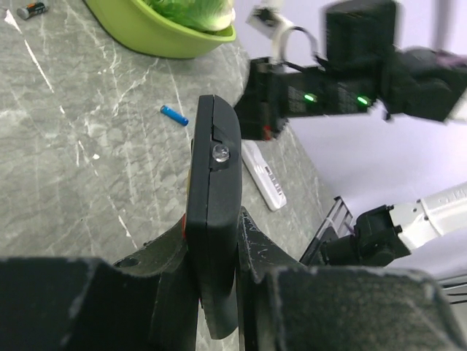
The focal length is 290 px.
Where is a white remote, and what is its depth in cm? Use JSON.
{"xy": [265, 179], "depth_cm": 48.8}
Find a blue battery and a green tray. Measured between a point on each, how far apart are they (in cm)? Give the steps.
Blue battery: at (168, 111), depth ≈ 39.7 cm
Green tray: at (130, 21), depth ≈ 35.6 cm
Offset in the image plane ≈ 11.2 cm
Depth offset = 39.7 - 35.6 = 4.1 cm
Total distance = sqrt(offset in the image plane^2 + depth offset^2) = sqrt(11.2^2 + 4.1^2) = 11.9 cm
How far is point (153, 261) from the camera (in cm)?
7.7
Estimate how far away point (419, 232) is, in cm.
44.0
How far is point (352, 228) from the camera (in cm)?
76.5
